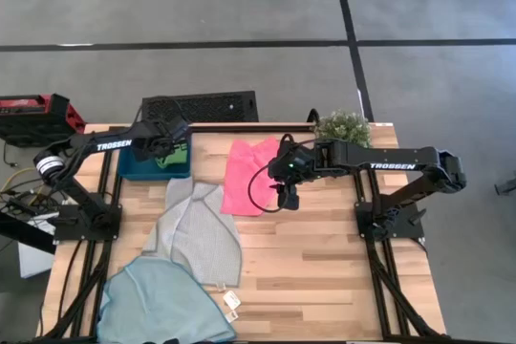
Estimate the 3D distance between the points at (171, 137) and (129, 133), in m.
0.12
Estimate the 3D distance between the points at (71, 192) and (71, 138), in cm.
16.0
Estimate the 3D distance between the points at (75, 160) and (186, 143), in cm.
37.7
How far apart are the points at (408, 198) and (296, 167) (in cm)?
33.4
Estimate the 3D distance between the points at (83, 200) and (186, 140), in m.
0.35
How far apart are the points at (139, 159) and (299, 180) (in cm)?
51.8
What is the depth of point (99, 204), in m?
0.90
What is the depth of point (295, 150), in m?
0.68
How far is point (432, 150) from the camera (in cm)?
64.6
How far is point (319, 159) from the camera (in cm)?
69.6
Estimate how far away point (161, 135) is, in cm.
82.4
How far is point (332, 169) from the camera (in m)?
0.68
